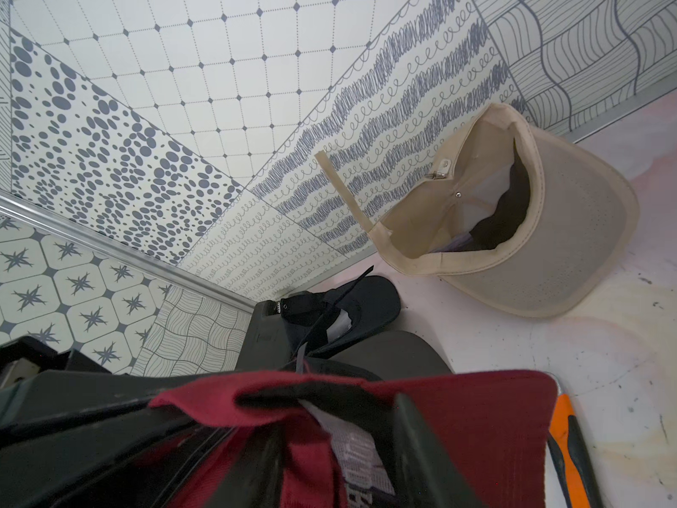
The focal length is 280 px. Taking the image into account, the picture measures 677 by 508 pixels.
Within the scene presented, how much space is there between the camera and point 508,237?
1.148ft

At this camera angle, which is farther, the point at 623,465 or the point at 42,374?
the point at 623,465

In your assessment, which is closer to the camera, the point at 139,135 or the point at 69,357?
the point at 69,357

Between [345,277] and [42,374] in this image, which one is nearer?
[42,374]

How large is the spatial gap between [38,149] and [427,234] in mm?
688

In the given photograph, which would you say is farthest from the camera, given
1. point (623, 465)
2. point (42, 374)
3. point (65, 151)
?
point (65, 151)

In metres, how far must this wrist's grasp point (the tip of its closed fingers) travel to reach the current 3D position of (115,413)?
0.08

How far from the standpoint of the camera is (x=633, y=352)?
0.838ft

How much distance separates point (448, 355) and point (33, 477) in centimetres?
38.0

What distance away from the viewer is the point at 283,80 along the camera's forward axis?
1.229 feet

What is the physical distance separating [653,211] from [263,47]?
1.497 feet

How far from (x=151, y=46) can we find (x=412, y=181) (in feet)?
1.34

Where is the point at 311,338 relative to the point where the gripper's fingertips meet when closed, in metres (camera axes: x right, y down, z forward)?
(-0.044, 0.079, 0.372)

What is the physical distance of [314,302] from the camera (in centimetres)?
58.0

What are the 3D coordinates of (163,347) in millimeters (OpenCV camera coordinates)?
(-434, 215, 703)

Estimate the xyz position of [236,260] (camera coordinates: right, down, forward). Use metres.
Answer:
(-0.259, 0.015, 0.717)

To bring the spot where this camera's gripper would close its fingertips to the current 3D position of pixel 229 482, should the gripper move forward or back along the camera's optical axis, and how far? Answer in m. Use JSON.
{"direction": "back", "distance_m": 0.031}

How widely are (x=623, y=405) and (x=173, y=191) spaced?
0.68m

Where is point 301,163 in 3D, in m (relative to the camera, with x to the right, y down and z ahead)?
(-0.062, -0.142, 0.473)

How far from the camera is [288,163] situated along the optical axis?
0.48 metres

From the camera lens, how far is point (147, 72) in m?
0.38

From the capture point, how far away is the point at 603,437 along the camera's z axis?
0.25 meters

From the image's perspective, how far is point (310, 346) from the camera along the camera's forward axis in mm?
465

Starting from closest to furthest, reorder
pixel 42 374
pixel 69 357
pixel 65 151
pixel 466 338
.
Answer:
pixel 42 374
pixel 69 357
pixel 466 338
pixel 65 151

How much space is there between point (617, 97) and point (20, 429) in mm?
586

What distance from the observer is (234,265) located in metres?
0.73

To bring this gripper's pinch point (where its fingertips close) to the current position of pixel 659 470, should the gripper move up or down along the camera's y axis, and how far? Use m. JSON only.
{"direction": "down", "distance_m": 0.103}
